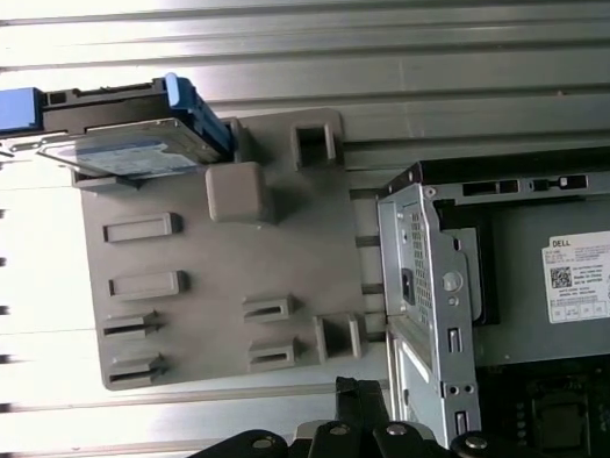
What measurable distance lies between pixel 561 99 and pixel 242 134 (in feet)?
0.883

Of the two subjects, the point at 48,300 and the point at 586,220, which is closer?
the point at 586,220

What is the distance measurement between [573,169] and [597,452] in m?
0.270

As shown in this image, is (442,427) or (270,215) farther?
(270,215)

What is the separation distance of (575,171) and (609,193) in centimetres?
2.1

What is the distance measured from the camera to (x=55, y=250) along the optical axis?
38.9 centimetres

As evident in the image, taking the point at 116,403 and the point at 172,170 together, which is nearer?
the point at 172,170

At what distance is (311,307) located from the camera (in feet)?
1.230

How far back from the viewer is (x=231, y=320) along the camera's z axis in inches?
14.83

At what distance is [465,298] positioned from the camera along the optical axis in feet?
0.678

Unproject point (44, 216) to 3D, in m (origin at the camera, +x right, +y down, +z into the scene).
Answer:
(-0.215, -0.010, 0.390)

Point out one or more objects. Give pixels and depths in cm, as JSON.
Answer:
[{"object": "plate", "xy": [216, 306], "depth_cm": 37.7}, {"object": "disk", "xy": [123, 140], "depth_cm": 25.5}]

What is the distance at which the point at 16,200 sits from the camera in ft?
1.281

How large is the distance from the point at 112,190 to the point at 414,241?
23.6cm

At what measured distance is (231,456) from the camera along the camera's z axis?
3.85 inches

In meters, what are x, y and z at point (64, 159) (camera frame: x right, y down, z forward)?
(-0.143, -0.041, 0.280)

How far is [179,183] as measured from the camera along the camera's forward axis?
37.8cm

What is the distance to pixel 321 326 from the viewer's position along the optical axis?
1.143ft
